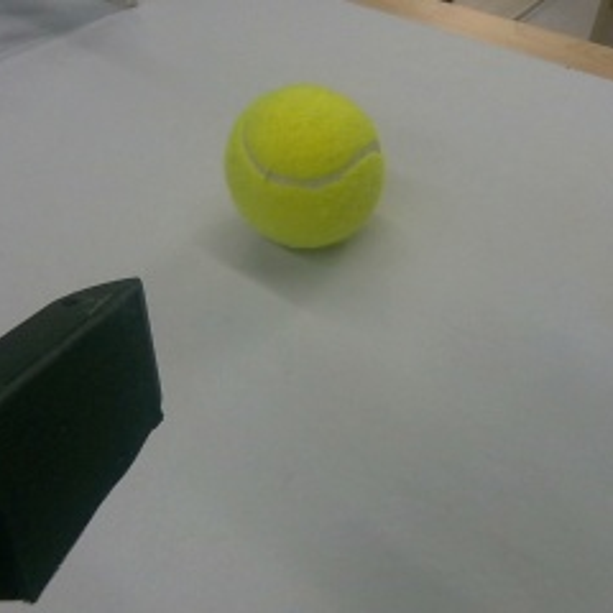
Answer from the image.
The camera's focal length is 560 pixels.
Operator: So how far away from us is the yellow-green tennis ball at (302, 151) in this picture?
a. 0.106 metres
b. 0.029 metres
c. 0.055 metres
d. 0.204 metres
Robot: d
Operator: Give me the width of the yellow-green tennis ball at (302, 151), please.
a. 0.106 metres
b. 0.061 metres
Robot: b
